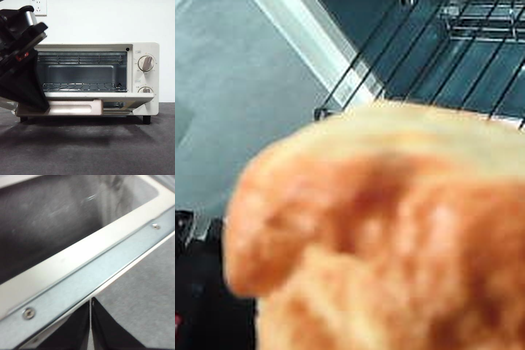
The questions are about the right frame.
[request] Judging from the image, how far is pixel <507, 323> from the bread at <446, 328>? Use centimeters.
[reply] 0.6 centimeters
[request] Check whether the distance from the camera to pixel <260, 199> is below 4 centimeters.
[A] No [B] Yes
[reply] A
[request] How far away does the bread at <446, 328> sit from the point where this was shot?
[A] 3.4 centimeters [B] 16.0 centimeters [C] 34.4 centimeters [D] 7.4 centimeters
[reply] D
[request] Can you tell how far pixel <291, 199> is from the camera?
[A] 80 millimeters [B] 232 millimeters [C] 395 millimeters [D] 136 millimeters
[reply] A
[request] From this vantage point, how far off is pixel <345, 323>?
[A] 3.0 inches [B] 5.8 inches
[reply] A
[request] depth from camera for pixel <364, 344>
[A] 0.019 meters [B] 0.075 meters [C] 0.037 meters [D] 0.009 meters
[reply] B
